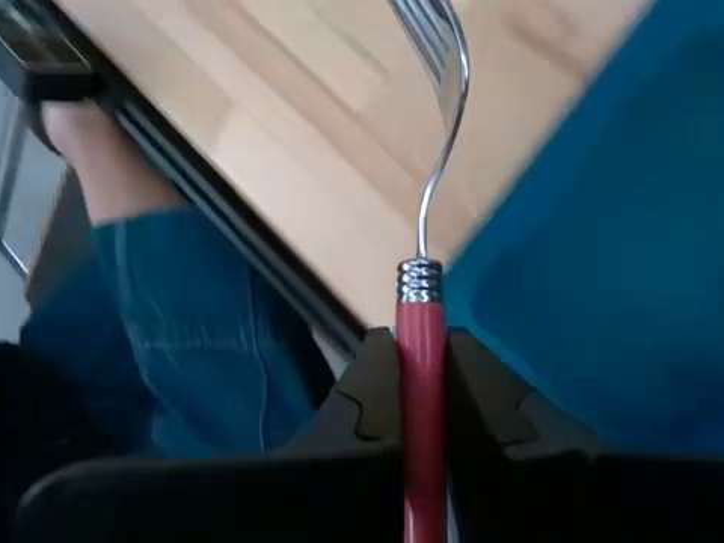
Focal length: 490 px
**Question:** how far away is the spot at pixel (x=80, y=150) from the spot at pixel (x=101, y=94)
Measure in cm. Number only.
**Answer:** 7.0

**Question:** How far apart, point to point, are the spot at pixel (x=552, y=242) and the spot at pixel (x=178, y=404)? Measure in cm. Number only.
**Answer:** 33.2

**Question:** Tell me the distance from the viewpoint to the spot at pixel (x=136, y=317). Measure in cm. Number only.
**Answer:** 41.5

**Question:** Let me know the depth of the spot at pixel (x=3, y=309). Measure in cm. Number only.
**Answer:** 205.7

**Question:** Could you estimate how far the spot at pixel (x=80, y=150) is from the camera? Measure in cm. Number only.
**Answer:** 40.3

